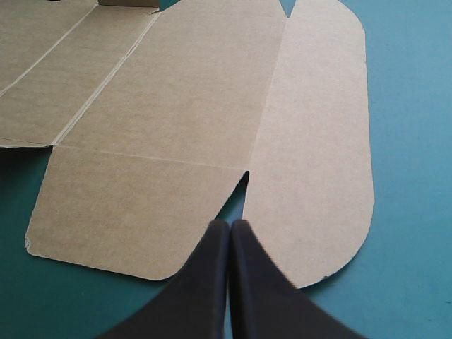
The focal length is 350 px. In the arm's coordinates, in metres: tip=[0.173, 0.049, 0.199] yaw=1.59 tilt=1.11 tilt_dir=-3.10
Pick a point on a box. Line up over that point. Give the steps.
Box: pixel (176, 105)
Spot straight below the gripper: below the picture
Gap right in the picture ≈ -0.056 m
Gap up in the picture ≈ 0.219 m
Picture right, in the arm's axes = (cos(yaw), sin(yaw)) = (cos(1.59), sin(1.59)) = (-0.019, 1.000)
Picture up, in the arm's axes = (-sin(yaw), cos(yaw)) = (-1.000, -0.019)
Move = gap right × picture right + gap up × picture up = -0.056 × (-0.019, 1.000) + 0.219 × (-1.000, -0.019) = (-0.218, -0.060) m
New position = tip + move = (0.173, 0.049) + (-0.218, -0.060) = (-0.045, -0.011) m
Length of the move = √((-0.218)² + (-0.060)²) = 0.226 m
Lined up already (within 0.02 m)? 0.226 ≥ 0.02, so no
